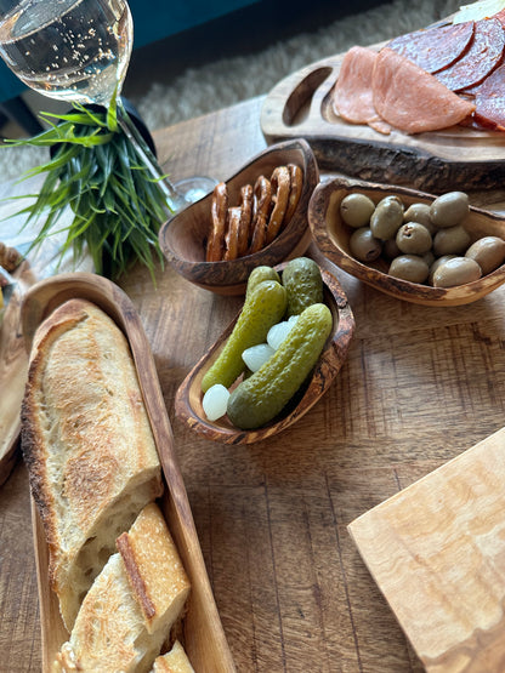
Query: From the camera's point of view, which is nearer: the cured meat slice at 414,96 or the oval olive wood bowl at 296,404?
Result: the oval olive wood bowl
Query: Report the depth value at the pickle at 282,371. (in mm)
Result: approx. 438mm
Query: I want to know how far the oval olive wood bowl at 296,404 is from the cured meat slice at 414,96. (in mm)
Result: approx. 261mm
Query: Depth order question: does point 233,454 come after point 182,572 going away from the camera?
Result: yes
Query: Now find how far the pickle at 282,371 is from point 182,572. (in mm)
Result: approx. 117mm
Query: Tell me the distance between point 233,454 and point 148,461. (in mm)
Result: approx. 56mm
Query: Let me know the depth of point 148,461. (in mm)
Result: approx. 453mm
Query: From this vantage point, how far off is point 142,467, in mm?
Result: approx. 449mm
